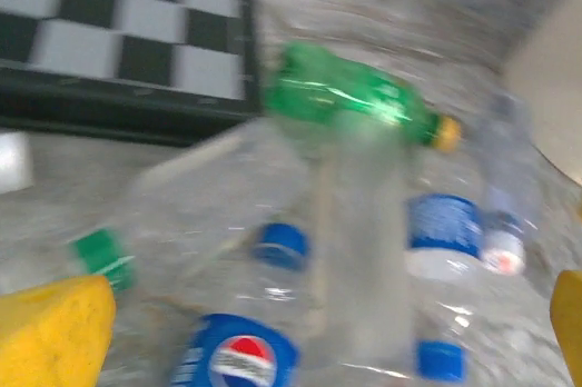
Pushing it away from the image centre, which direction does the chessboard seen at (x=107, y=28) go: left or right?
left
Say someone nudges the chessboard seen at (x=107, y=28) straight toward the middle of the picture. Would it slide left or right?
right
